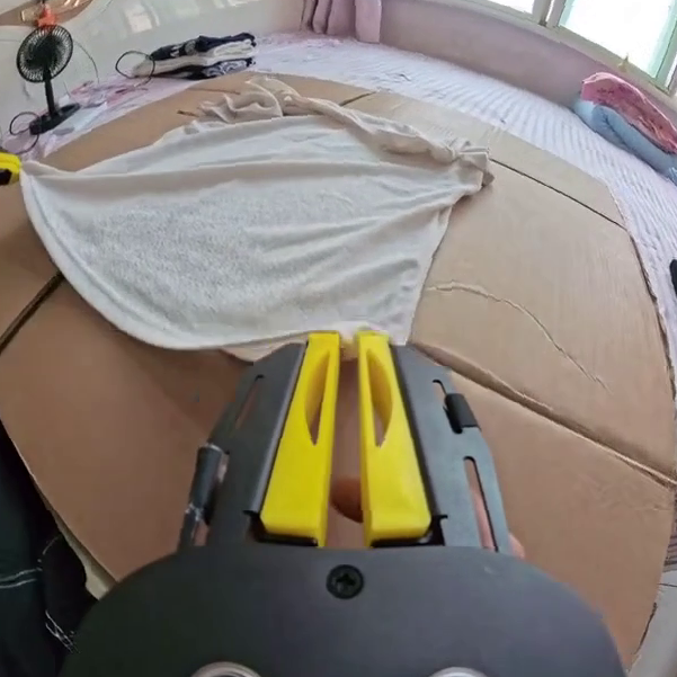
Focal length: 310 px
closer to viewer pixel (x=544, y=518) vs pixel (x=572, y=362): Pixel (x=544, y=518)
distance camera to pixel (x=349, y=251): 30.3 centimeters
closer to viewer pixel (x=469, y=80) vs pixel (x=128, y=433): Pixel (x=128, y=433)
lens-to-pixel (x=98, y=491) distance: 17.1 centimeters
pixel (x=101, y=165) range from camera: 37.7 centimeters
